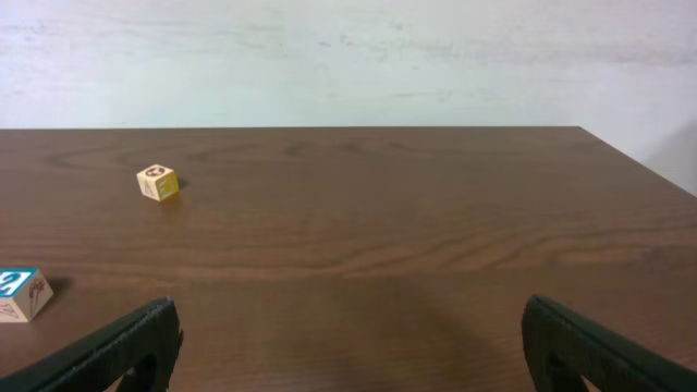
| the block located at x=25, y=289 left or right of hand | Left |
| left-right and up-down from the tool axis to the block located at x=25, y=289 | Left 250 mm, down 109 mm |
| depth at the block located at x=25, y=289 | 273 mm |
